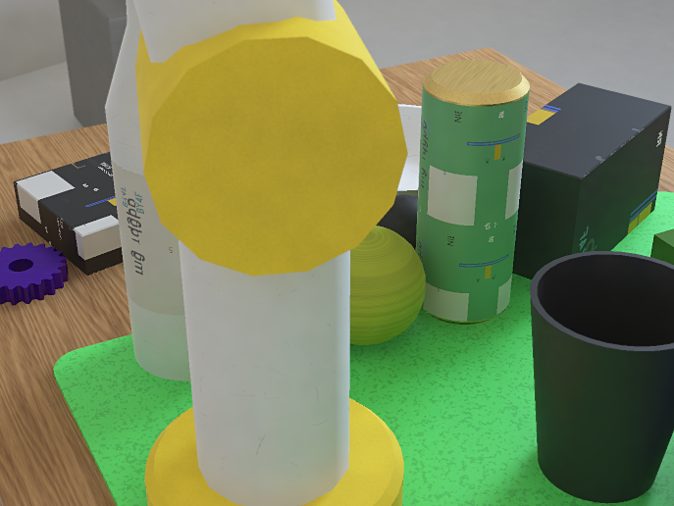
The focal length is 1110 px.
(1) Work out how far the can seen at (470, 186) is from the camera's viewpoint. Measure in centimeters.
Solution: about 55.7 cm
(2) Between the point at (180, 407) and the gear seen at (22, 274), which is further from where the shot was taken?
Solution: the gear seen at (22, 274)
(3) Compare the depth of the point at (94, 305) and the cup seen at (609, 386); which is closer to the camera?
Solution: the cup seen at (609, 386)
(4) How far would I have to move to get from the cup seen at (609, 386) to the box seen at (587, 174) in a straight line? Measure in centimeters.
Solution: about 18.5 cm
